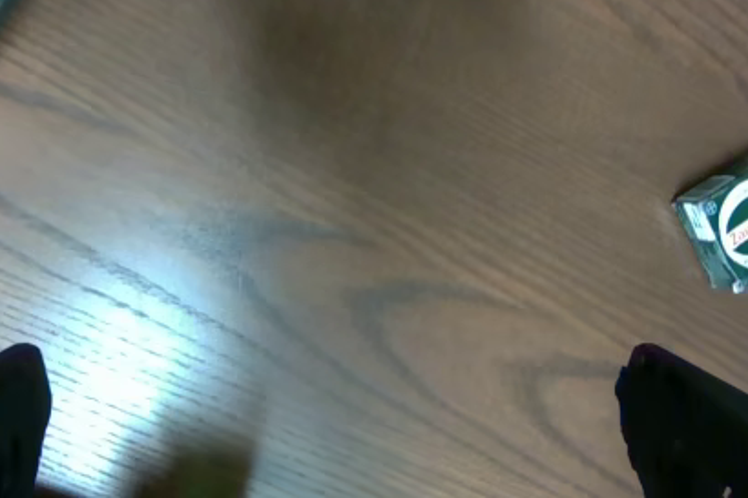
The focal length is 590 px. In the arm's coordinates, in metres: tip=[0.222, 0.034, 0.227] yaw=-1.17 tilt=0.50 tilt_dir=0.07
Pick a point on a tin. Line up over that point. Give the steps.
Tin: pixel (743, 221)
Where the gripper would land: (251, 235)
Error right in the image ≈ 0.289 m
Error up in the image ≈ 0.009 m
Image right, in the arm's axes = (cos(yaw), sin(yaw)) = (cos(-1.17), sin(-1.17)) = (0.390, -0.921)
Image up, in the arm's axes = (-sin(yaw), cos(yaw)) = (0.921, 0.390)
Move = error right × image right + error up × image up = 0.289 × (0.390, -0.921) + 0.009 × (0.921, 0.390) = (0.121, -0.263) m
Goal = tip + move = (0.222, 0.034) + (0.121, -0.263) = (0.343, -0.229) m
Length of the move = √(0.121² + (-0.263)²) = 0.289 m
Lined up already (within 0.02 m)? 0.289 ≥ 0.02, so no
